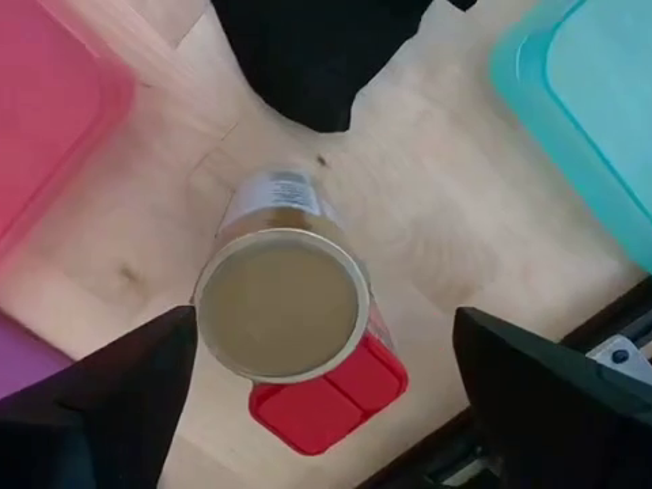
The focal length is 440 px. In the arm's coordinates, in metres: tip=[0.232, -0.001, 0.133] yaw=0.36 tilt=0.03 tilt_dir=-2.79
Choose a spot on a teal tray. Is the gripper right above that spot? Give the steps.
Teal tray: at (602, 69)
Where the gripper would land: (320, 269)
Gap right in the image ~ 0.147 m
Gap up in the image ~ 0.063 m
Image right, in the arm's axes = (cos(yaw), sin(yaw)) = (cos(0.36), sin(0.36)) = (0.936, 0.352)
Image up, in the arm's axes = (-sin(yaw), cos(yaw)) = (-0.352, 0.936)
Move = gap right * image right + gap up * image up = 0.147 * (0.936, 0.352) + 0.063 * (-0.352, 0.936) = (0.115, 0.111) m
Target = tip + move = (0.232, -0.001) + (0.115, 0.111) = (0.347, 0.110) m
Distance to move = sqrt(0.115**2 + 0.111**2) = 0.160 m
Lined up (within 0.02 m)? 0.160 >= 0.02, so no
